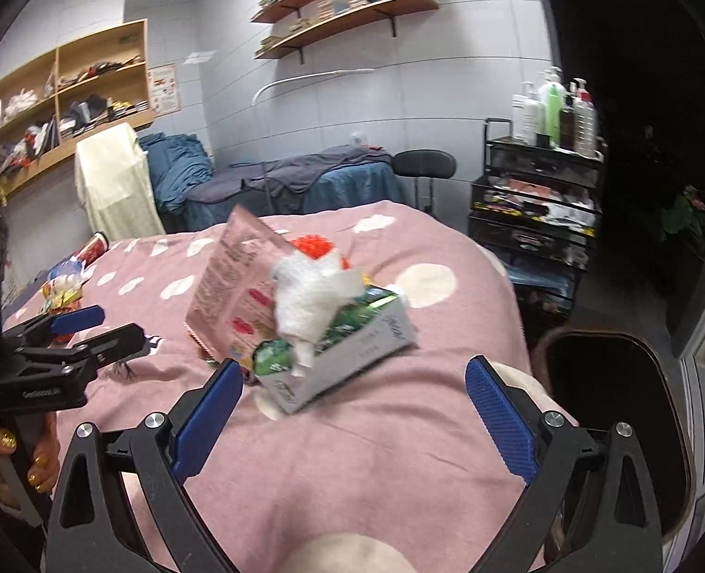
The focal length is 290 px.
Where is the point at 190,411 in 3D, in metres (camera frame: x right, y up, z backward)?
(-0.051, -0.040, -0.074)

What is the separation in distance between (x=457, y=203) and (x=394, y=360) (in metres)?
1.285

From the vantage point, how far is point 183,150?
200.2 centimetres

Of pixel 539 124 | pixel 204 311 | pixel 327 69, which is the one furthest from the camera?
pixel 327 69

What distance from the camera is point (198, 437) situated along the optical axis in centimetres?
7.0

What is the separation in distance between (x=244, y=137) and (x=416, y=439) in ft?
8.623

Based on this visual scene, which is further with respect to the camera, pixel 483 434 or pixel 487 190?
pixel 487 190

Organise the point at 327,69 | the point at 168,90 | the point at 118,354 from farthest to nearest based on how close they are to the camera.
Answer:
the point at 168,90 > the point at 327,69 > the point at 118,354

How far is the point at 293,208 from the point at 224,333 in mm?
853

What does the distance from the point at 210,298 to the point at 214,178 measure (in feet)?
6.365

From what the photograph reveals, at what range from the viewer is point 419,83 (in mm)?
1083

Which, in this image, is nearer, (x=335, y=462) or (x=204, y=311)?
(x=335, y=462)

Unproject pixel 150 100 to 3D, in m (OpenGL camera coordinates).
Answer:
(-1.424, 1.295, -1.308)

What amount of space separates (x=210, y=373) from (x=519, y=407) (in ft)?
0.778

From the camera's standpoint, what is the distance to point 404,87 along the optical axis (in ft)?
3.757

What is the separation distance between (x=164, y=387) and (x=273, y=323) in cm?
13.1

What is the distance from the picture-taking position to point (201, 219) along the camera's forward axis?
1552 mm

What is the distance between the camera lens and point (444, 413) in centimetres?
16.2

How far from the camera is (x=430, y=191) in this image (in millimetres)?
1272

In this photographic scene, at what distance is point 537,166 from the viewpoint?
59.4 centimetres

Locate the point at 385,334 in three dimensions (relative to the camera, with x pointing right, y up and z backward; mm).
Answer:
(25, -36, -213)

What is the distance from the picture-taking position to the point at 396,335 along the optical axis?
0.217 metres

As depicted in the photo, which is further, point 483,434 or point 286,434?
point 286,434
